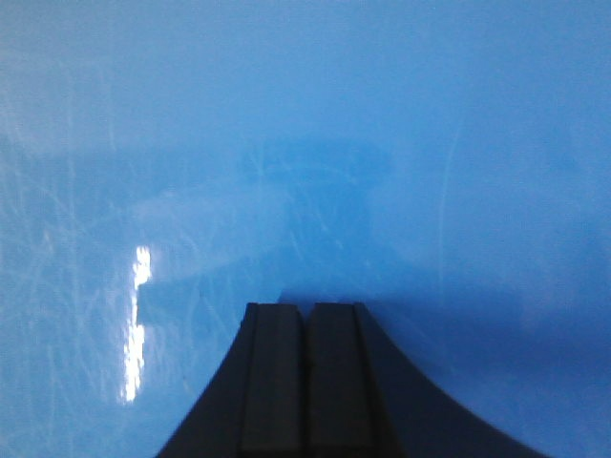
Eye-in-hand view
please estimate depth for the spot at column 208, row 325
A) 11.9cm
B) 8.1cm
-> A) 11.9cm
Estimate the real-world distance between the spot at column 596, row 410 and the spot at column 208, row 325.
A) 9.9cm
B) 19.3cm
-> A) 9.9cm
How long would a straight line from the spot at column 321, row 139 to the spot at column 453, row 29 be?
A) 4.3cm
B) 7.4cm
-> A) 4.3cm
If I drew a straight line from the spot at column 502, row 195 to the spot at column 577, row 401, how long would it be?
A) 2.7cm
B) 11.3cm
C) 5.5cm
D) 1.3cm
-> C) 5.5cm
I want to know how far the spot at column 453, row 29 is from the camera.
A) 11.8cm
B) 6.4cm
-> A) 11.8cm
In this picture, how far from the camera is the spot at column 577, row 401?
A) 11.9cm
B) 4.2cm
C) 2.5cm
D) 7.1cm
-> A) 11.9cm
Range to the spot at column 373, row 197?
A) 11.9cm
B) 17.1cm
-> A) 11.9cm
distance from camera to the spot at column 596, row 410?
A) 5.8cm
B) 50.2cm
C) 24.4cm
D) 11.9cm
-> D) 11.9cm
